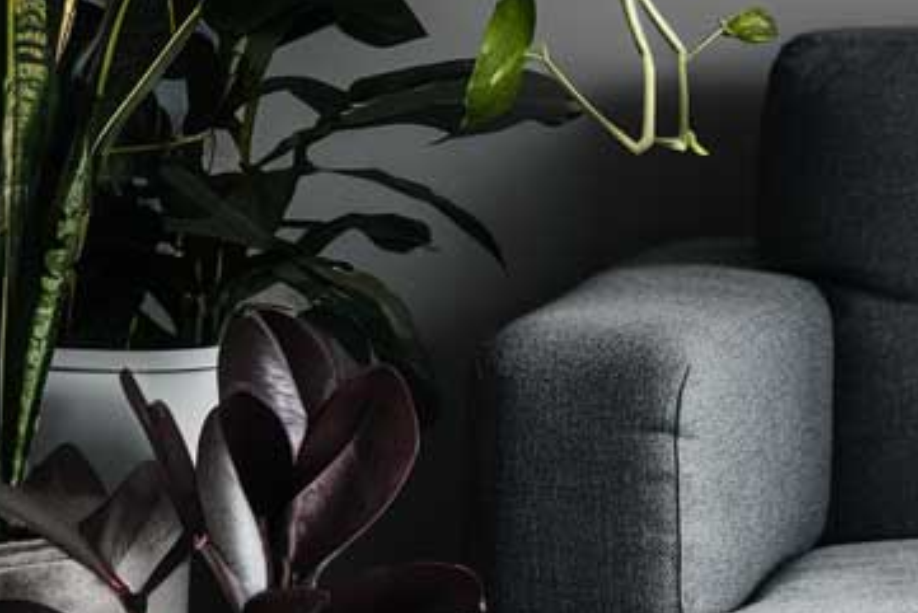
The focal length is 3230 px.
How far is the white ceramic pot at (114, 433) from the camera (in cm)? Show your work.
Edges: (42, 402), (217, 401)
Physical size ~ 14.0 cm
Apparent size = sqrt((217 - 42)**2 + (402 - 401)**2) = 175 px
Distance = focal length * physical size / apparent size = 3230 * 14.0 / 175 = 258.4 cm
